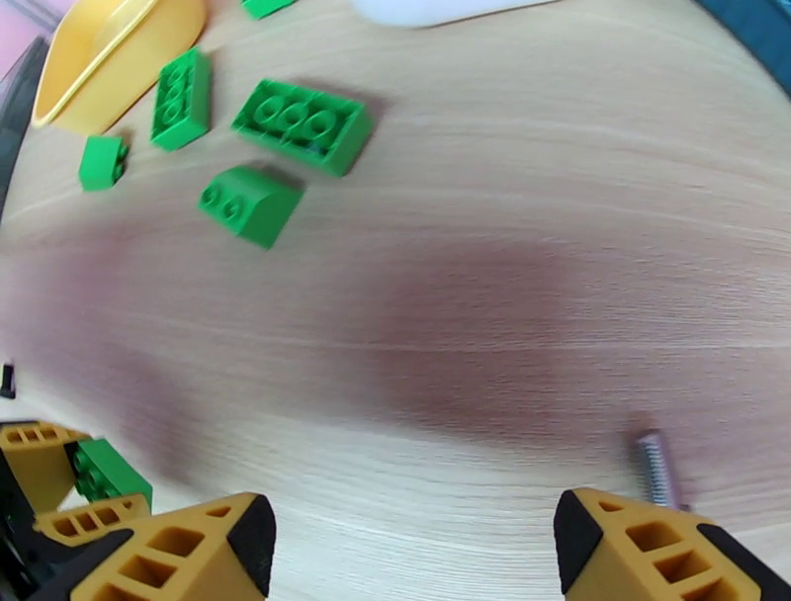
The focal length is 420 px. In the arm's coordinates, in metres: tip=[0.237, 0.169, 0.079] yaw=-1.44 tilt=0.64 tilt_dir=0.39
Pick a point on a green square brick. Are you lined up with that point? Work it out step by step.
Green square brick: at (105, 153)
Spot straight below the gripper: (448, 456)
Error right in the picture ≈ -0.218 m
Error up in the picture ≈ 0.172 m
Picture right, in the arm's axes = (cos(yaw), sin(yaw)) = (cos(-1.44), sin(-1.44)) = (0.130, -0.991)
Picture up, in the arm's axes = (-sin(yaw), cos(yaw)) = (0.991, 0.130)
Move = error right · picture right + error up · picture up = -0.218 · (0.130, -0.991) + 0.172 · (0.991, 0.130) = (0.142, 0.238) m
Goal = tip + move = (0.237, 0.169) + (0.142, 0.238) = (0.379, 0.407) m
Distance to move = √(0.142² + 0.238²) = 0.277 m
Lined up (within 0.02 m)? 0.277 ≥ 0.02, so no
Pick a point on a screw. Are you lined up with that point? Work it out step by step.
Screw: at (652, 443)
Spot straight below the gripper: (448, 456)
Error right in the picture ≈ 0.082 m
Error up in the picture ≈ 0.003 m
Picture right, in the arm's axes = (cos(yaw), sin(yaw)) = (cos(-1.44), sin(-1.44)) = (0.130, -0.991)
Picture up, in the arm's axes = (-sin(yaw), cos(yaw)) = (0.991, 0.130)
Move = error right · picture right + error up · picture up = 0.082 · (0.130, -0.991) + 0.003 · (0.991, 0.130) = (0.014, -0.081) m
Goal = tip + move = (0.237, 0.169) + (0.014, -0.081) = (0.251, 0.088) m
Distance to move = √(0.014² + (-0.081)²) = 0.082 m
Lined up (within 0.02 m)? 0.082 ≥ 0.02, so no
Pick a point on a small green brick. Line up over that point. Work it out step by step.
Small green brick: at (242, 199)
Spot straight below the gripper: (448, 456)
Error right in the picture ≈ -0.081 m
Error up in the picture ≈ 0.106 m
Picture right, in the arm's axes = (cos(yaw), sin(yaw)) = (cos(-1.44), sin(-1.44)) = (0.130, -0.991)
Picture up, in the arm's axes = (-sin(yaw), cos(yaw)) = (0.991, 0.130)
Move = error right · picture right + error up · picture up = -0.081 · (0.130, -0.991) + 0.106 · (0.991, 0.130) = (0.095, 0.094) m
Goal = tip + move = (0.237, 0.169) + (0.095, 0.094) = (0.332, 0.263) m
Distance to move = √(0.095² + 0.094²) = 0.134 m
Lined up before moving (within 0.02 m)? 0.134 ≥ 0.02, so no
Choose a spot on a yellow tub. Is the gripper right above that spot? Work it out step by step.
Yellow tub: at (111, 46)
Spot straight below the gripper: (448, 456)
Error right in the picture ≈ -0.187 m
Error up in the picture ≈ 0.221 m
Picture right, in the arm's axes = (cos(yaw), sin(yaw)) = (cos(-1.44), sin(-1.44)) = (0.130, -0.991)
Picture up, in the arm's axes = (-sin(yaw), cos(yaw)) = (0.991, 0.130)
Move = error right · picture right + error up · picture up = -0.187 · (0.130, -0.991) + 0.221 · (0.991, 0.130) = (0.195, 0.214) m
Goal = tip + move = (0.237, 0.169) + (0.195, 0.214) = (0.432, 0.383) m
Distance to move = √(0.195² + 0.214²) = 0.290 m
Lined up (within 0.02 m)? 0.290 ≥ 0.02, so no
